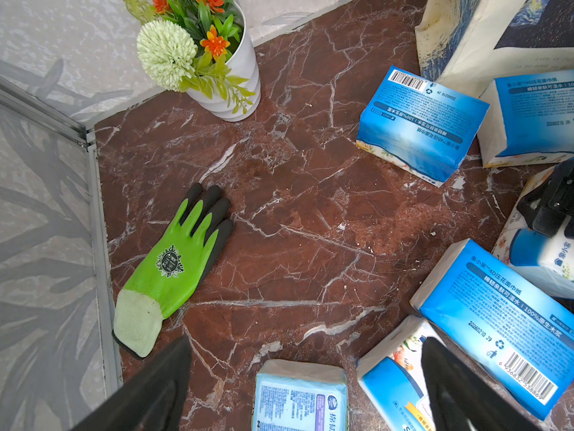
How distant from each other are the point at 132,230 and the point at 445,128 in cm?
48.3

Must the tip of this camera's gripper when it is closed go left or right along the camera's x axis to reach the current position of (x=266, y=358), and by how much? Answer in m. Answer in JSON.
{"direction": "left", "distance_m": 0.035}

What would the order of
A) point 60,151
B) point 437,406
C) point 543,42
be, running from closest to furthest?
point 437,406 → point 543,42 → point 60,151

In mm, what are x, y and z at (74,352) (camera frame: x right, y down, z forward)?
(-328, 199, 408)

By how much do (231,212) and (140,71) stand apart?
12.78 inches

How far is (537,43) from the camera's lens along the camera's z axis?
26.2 centimetres

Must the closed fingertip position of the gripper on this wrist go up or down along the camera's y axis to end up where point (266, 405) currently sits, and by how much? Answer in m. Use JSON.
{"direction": "down", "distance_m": 0.139}

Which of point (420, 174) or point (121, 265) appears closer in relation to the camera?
point (420, 174)

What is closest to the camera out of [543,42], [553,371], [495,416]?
[495,416]

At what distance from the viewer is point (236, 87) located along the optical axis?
0.30 metres

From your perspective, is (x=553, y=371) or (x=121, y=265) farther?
(x=121, y=265)

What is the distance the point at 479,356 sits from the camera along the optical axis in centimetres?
21.3

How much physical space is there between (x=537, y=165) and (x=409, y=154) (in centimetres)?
18.5

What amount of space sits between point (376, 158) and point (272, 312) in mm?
260

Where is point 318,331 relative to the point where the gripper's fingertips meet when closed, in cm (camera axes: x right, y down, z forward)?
(3.4, 9.5, 22.6)

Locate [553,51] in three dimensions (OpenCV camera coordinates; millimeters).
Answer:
(325, -188, 265)

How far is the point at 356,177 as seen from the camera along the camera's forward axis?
35.6 centimetres

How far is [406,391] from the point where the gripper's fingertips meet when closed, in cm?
19.6

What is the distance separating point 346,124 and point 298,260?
0.706ft

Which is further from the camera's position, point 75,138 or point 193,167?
point 75,138

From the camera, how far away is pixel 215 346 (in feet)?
1.14

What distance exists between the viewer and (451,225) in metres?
0.31

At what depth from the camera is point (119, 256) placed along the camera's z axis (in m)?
0.42

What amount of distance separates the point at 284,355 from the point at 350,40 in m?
0.48

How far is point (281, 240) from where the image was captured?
361 millimetres

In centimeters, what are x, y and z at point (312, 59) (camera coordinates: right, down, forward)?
(4.7, -25.8, 42.3)

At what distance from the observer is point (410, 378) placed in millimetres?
223
